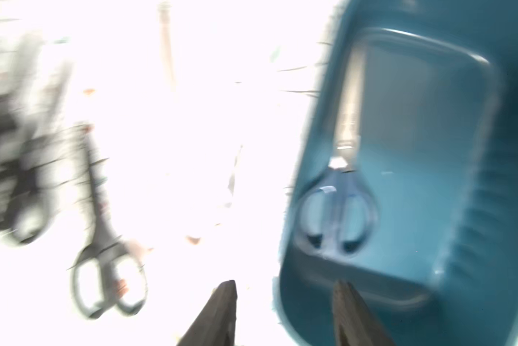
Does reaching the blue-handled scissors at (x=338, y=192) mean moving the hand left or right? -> Right.
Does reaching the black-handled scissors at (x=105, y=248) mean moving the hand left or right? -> Left.
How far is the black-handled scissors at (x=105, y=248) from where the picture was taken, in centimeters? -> Around 23.5 cm.
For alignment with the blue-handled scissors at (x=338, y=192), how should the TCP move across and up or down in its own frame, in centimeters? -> 4.2 cm right, 3.3 cm down.
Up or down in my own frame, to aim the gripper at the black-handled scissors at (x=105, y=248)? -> Down.
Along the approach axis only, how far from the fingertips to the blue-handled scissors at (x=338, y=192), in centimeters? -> Around 11.2 cm.
